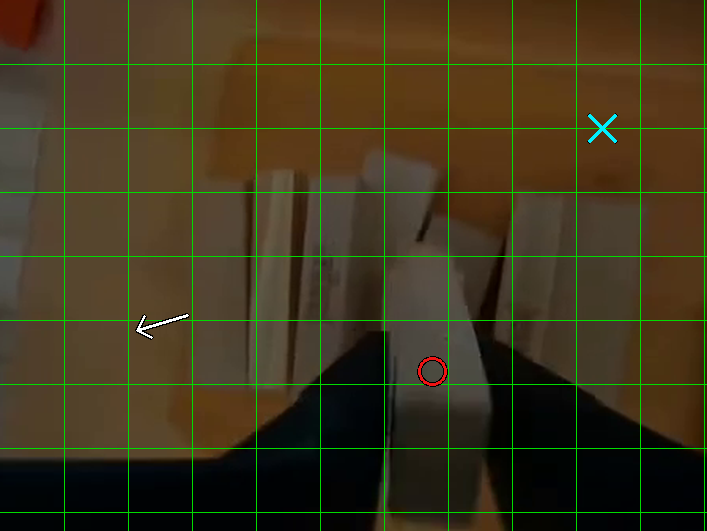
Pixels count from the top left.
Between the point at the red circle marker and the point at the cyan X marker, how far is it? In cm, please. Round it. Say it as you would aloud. Twelve centimetres.
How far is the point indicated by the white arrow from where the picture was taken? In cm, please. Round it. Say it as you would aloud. Twenty-one centimetres.
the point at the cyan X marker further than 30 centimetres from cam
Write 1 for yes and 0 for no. 0
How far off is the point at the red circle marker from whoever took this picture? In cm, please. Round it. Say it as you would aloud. Eight centimetres.
